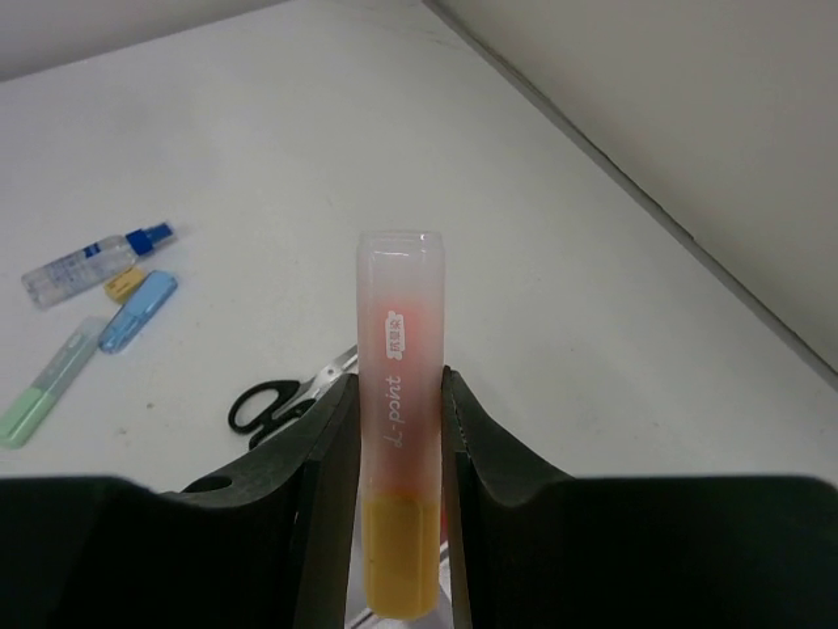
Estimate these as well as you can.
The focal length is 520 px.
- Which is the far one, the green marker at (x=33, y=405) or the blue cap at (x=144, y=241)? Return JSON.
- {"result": "blue cap"}
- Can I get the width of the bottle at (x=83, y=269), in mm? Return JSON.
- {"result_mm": 33}
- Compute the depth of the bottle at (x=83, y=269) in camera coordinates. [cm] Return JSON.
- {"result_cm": 45.4}
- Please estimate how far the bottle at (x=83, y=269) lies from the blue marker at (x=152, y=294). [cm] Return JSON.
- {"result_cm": 6.7}
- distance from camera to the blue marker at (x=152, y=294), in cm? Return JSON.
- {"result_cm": 45.3}
